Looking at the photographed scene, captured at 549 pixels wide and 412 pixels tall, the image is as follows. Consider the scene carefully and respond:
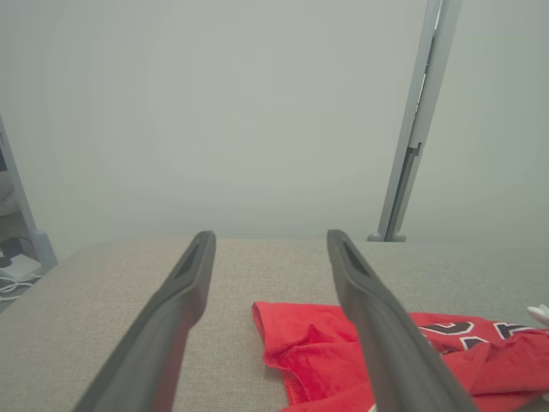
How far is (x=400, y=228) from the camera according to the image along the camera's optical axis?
2.721ft

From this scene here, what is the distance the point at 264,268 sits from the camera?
41.8 centimetres

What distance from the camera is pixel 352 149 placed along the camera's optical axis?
0.723 metres

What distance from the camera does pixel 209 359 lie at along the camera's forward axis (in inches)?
10.60

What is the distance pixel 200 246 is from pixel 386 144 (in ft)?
2.365

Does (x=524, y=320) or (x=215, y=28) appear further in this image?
(x=215, y=28)

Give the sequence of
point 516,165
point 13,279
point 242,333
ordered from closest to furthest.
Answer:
point 242,333 < point 516,165 < point 13,279

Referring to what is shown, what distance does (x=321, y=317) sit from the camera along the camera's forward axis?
30.8 cm

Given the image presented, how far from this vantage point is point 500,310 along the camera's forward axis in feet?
1.111

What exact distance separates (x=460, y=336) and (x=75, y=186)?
850 millimetres

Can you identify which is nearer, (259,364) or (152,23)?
(259,364)

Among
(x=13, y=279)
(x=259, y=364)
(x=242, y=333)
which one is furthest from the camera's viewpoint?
(x=13, y=279)

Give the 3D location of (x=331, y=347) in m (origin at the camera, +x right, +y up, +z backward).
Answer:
(0.054, -0.134, -0.257)

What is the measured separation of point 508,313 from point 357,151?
48.4 centimetres

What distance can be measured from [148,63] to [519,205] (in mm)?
1051

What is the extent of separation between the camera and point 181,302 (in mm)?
73

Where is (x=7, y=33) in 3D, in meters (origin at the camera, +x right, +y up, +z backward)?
(-0.560, 0.364, -0.573)

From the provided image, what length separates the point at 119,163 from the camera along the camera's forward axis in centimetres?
70.5

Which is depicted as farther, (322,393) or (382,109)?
(382,109)

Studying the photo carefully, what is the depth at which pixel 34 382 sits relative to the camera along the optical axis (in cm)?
24.3

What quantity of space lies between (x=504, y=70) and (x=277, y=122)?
21.70 inches

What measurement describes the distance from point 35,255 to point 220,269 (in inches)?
41.39

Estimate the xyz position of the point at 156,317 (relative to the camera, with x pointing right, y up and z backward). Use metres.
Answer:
(-0.029, -0.028, -0.068)
